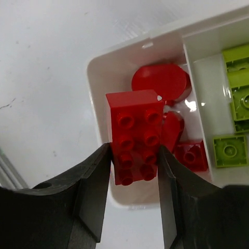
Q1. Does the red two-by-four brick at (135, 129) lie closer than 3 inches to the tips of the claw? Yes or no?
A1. yes

